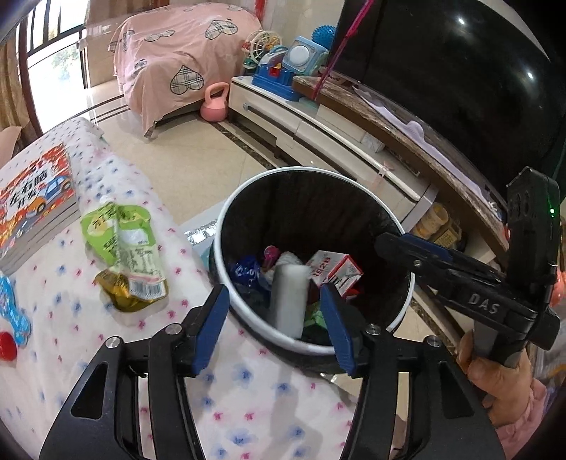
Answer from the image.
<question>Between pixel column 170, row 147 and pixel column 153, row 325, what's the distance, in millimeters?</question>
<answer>Roughly 1131 millimeters in a straight line.</answer>
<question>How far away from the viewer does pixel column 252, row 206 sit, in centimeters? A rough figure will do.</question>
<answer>I'd say 24 centimeters.</answer>
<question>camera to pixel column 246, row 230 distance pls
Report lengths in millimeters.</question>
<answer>It's about 249 millimeters away.</answer>
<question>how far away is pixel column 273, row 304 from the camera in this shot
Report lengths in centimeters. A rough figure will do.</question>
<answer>25 centimeters or so.</answer>
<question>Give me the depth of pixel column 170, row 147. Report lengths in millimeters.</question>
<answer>The camera is 1031 millimeters from pixel column 170, row 147.</answer>
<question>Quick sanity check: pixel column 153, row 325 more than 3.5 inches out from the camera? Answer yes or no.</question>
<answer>yes</answer>
